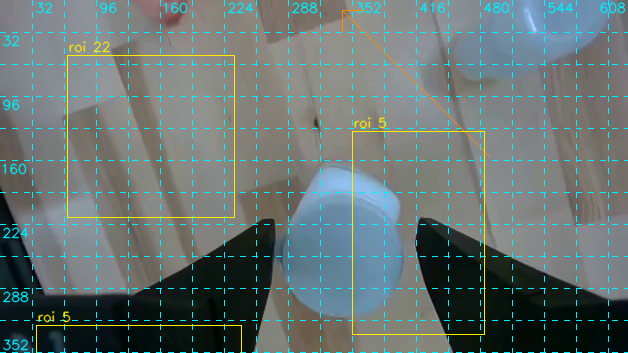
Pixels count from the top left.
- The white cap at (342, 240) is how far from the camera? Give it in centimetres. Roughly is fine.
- 10 cm
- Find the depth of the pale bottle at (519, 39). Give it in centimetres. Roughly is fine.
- 11 cm
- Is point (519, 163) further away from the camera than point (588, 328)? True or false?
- true
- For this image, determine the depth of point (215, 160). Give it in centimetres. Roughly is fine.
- 18 cm
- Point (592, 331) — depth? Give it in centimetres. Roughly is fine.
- 5 cm
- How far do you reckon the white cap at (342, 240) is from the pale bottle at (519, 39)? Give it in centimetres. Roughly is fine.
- 10 cm
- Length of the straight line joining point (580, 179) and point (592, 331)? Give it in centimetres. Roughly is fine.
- 17 cm
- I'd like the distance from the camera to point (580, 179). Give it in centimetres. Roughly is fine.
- 17 cm
